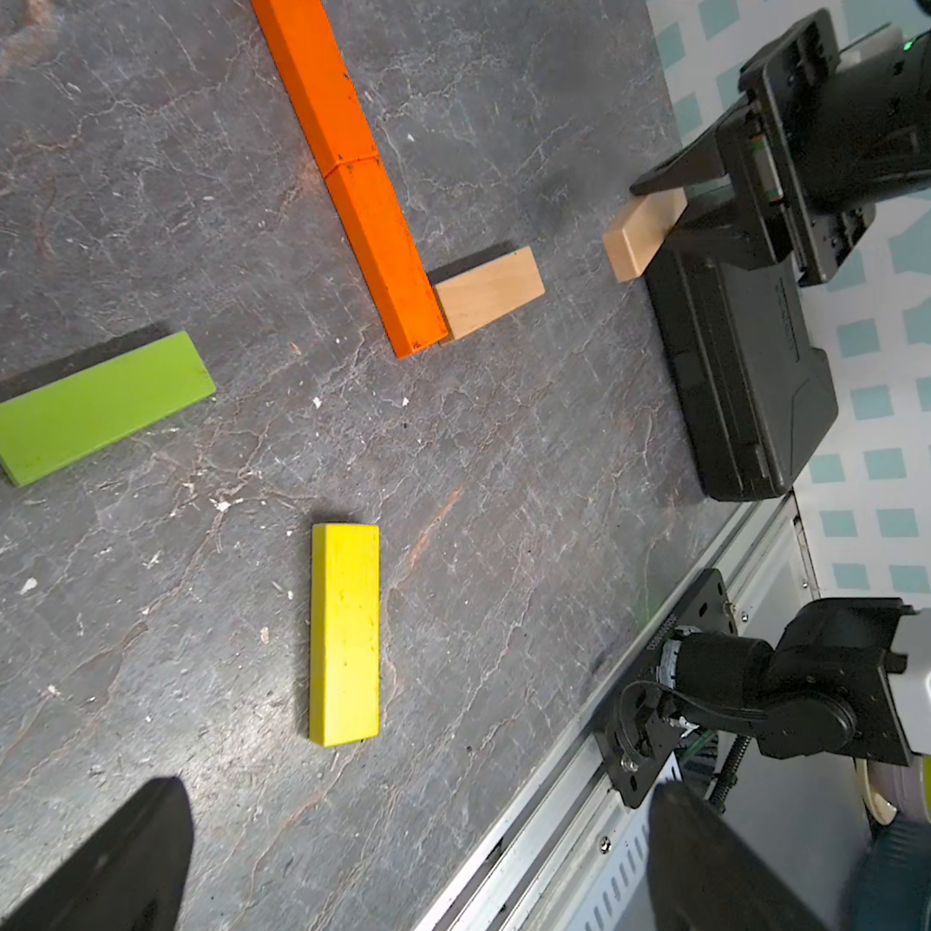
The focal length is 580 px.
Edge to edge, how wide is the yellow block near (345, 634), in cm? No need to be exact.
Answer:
3 cm
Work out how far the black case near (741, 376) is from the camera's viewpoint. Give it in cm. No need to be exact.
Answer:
45 cm
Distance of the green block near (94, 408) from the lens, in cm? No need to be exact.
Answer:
20 cm
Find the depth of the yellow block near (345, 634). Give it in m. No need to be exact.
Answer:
0.26 m
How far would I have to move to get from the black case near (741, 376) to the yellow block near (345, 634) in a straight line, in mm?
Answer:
367 mm
